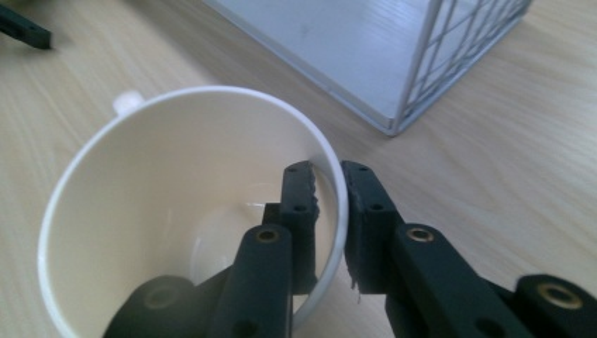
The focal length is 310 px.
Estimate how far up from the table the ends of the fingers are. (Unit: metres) 0.062 metres
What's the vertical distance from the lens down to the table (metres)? 0.164 metres
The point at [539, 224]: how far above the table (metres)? 0.000 metres
